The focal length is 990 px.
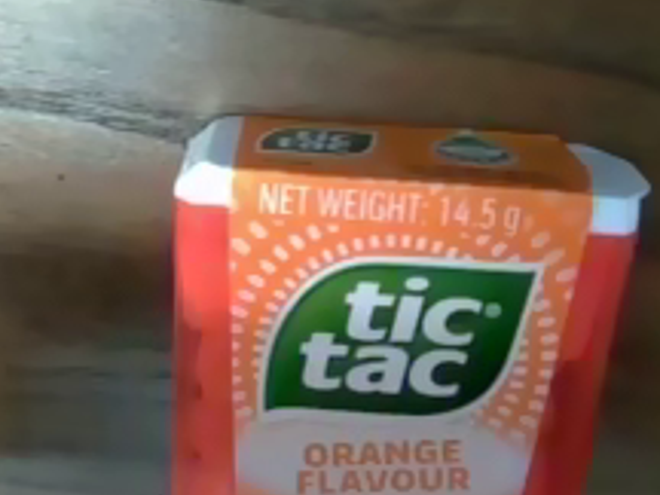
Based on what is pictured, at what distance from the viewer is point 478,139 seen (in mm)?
91

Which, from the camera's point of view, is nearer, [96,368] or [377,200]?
[377,200]

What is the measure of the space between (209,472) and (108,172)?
0.03m

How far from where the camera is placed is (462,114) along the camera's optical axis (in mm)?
93

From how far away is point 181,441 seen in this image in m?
0.09

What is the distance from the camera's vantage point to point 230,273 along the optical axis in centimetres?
8.3

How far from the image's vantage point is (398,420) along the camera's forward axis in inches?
3.48

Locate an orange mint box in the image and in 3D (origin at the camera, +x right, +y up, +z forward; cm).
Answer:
[410,404], at (0.7, -1.3, 8.8)

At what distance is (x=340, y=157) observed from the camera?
0.08m

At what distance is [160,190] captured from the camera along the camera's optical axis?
95 millimetres

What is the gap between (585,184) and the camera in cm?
8.3

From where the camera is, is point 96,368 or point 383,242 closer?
point 383,242

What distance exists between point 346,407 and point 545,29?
0.126ft

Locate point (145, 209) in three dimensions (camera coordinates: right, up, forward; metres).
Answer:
(-0.018, 0.004, 0.096)

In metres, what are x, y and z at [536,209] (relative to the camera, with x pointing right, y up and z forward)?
(0.016, 0.003, 0.081)

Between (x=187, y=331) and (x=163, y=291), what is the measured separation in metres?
0.01
